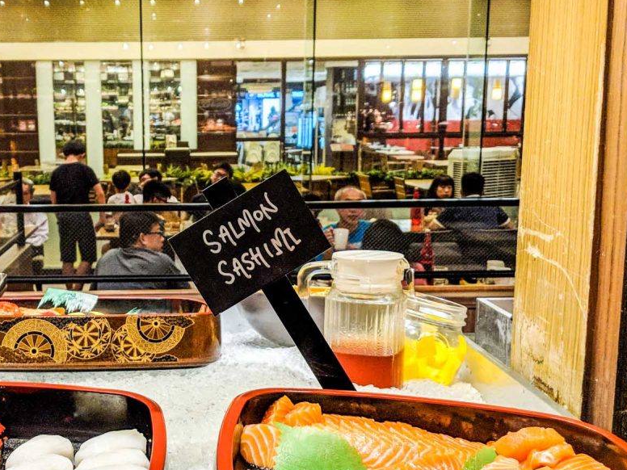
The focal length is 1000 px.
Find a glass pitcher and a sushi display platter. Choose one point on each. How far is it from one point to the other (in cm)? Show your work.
Glass pitcher: at (365, 312), depth: about 121.2 cm
Sushi display platter: at (87, 334), depth: about 129.3 cm
Gap across the image: about 34.6 cm
Depth gap = 129.3 - 121.2 = 8.1 cm
Straight-line distance = sqrt(gap across the image^2 + depth gap^2) = sqrt(34.6^2 + 8.1^2) = 35.5 cm
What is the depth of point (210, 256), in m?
1.098
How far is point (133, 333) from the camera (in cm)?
129.1
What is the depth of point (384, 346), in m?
1.203
